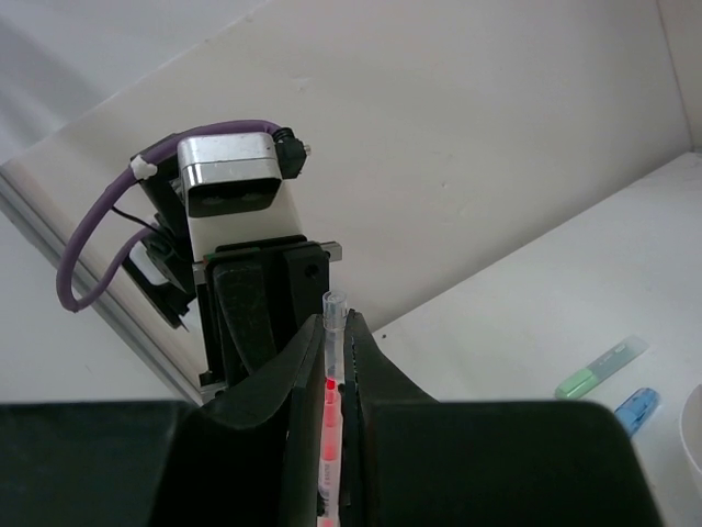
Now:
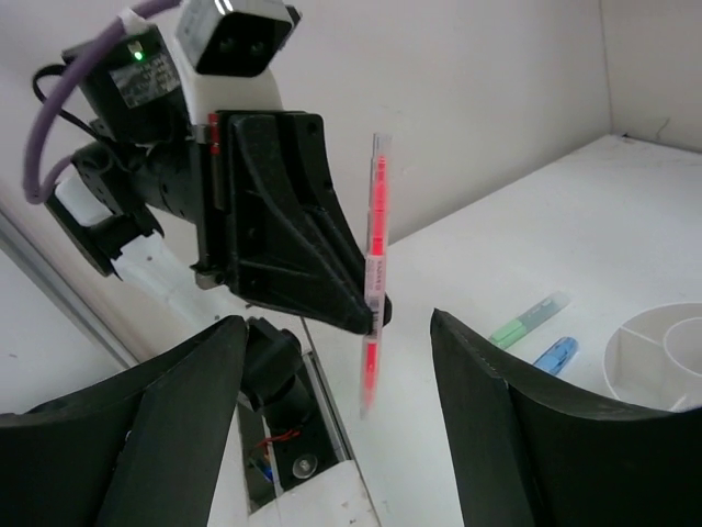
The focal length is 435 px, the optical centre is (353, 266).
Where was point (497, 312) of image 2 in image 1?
[565, 359]
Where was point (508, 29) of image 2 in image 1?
[559, 60]
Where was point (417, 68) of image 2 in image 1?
[466, 111]
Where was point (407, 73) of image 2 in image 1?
[456, 117]
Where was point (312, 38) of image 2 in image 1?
[359, 97]
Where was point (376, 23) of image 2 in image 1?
[421, 74]
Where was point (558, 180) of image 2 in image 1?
[631, 208]
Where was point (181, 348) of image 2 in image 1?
on the gripper
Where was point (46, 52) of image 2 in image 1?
[130, 141]
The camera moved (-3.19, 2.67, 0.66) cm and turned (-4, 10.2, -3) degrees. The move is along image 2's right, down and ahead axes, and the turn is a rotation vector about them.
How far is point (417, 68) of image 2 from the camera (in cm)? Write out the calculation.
In image 1: (466, 111)
Lens distortion: small
With the camera's turn undone = (466, 111) rotated by (4, -10.2, 3) degrees = (397, 86)
Parallax in x = 397 - 417 = -20 px
Pixels from centre = 397 - 353 = 44 px
Depth = (focal length · move right - pixels from centre · move ahead) / parallax = (435 · (-3.19) - 44 · 0.66) / (-20) = (-1387.65 - 29.04) / (-20) = -1416.69 / (-20) = 70.8 cm
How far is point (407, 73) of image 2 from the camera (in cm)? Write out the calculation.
In image 1: (456, 117)
Lens distortion: small
With the camera's turn undone = (456, 117) rotated by (4, -10.2, 3) degrees = (387, 90)
Parallax in x = 387 - 407 = -20 px
Pixels from centre = 387 - 353 = 34 px
Depth = (focal length · move right - pixels from centre · move ahead) / parallax = (435 · (-3.19) - 34 · 0.66) / (-20) = (-1387.65 - 22.44) / (-20) = -1410.09 / (-20) = 70.5 cm
